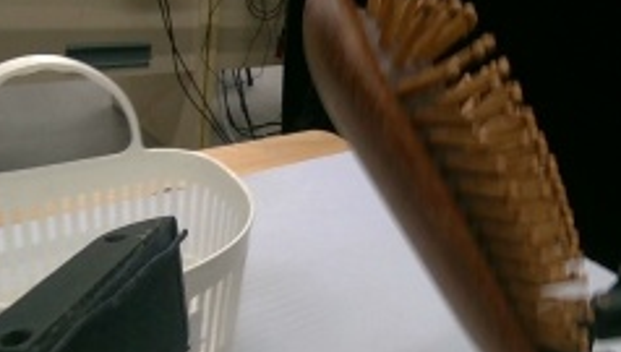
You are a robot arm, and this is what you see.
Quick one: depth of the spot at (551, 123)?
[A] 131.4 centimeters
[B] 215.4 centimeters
A
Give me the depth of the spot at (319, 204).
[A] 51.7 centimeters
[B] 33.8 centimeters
A
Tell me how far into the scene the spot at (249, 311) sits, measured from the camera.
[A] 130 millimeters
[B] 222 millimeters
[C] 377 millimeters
C
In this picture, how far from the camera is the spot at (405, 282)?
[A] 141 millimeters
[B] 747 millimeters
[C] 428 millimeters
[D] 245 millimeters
C
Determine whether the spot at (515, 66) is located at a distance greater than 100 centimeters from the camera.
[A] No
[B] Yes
B
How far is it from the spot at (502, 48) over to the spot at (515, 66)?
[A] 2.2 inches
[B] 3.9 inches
A
